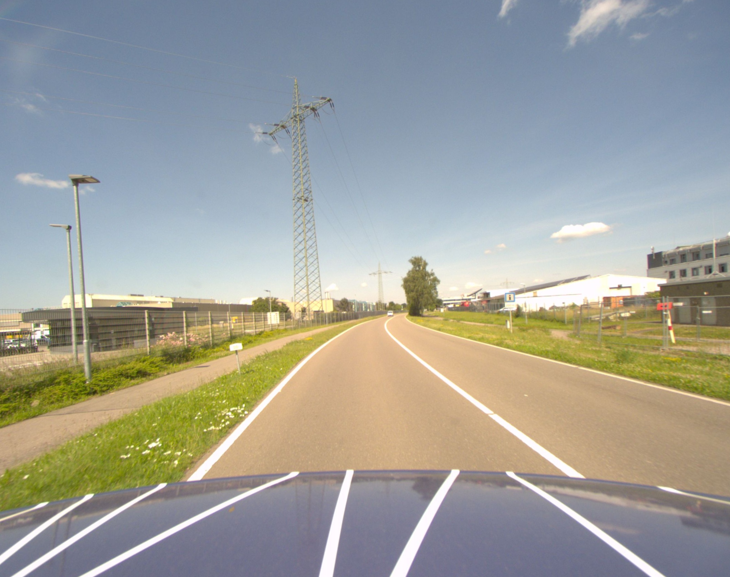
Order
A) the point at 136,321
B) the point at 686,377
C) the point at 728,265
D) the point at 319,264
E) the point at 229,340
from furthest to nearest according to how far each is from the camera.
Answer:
the point at 728,265, the point at 319,264, the point at 229,340, the point at 136,321, the point at 686,377

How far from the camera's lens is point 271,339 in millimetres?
22261

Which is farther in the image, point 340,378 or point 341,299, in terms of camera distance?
point 341,299

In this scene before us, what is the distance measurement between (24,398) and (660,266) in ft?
368

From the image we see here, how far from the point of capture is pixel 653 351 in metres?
12.0

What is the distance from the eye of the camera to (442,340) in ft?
54.7

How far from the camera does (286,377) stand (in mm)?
8013

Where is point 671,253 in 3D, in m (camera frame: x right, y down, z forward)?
(73.79, -8.20, 80.10)

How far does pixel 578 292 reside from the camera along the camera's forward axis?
68941 millimetres

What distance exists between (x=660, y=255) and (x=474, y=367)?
340 feet

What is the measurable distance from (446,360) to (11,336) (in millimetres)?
11003

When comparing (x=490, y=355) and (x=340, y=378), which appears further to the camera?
(x=490, y=355)

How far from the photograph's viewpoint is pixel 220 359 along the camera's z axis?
13107 millimetres

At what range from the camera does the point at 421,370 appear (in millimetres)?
8466

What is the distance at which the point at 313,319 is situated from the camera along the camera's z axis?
4333 cm

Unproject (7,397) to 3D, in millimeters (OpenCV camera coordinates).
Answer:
(-7211, 2184, 5766)

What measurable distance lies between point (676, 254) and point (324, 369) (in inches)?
4042

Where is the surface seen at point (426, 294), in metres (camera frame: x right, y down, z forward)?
(14.53, 1.66, 76.06)

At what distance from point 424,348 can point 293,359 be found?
5814 mm

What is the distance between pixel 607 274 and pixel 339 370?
258ft

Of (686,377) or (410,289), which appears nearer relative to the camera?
(686,377)

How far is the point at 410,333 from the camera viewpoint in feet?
71.7

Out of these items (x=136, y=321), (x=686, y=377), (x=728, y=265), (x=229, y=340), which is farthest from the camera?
(x=728, y=265)
